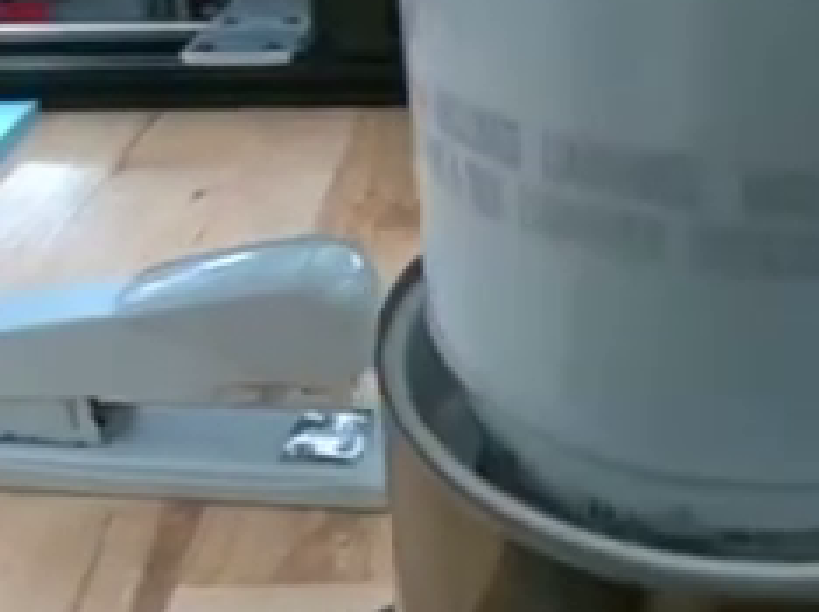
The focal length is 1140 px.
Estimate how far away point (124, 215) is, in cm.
39.7
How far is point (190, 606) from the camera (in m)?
0.22
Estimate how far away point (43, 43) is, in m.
0.53
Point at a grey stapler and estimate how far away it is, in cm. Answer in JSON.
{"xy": [82, 382], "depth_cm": 24.3}
